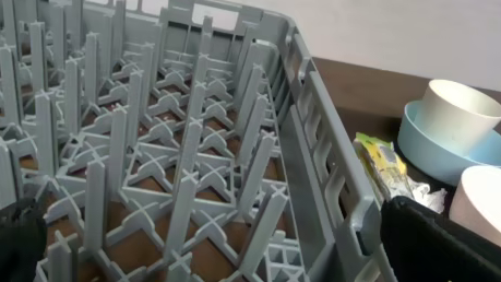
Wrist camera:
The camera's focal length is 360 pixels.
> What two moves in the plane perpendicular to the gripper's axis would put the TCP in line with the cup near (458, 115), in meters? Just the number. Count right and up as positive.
+0.259, -0.111
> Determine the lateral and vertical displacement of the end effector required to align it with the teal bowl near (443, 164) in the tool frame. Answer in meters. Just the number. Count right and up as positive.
+0.251, -0.163
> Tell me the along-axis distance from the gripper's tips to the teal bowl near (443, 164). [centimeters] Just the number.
23.4
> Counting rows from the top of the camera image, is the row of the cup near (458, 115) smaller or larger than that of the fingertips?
smaller
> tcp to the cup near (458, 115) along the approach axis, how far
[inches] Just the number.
9.8
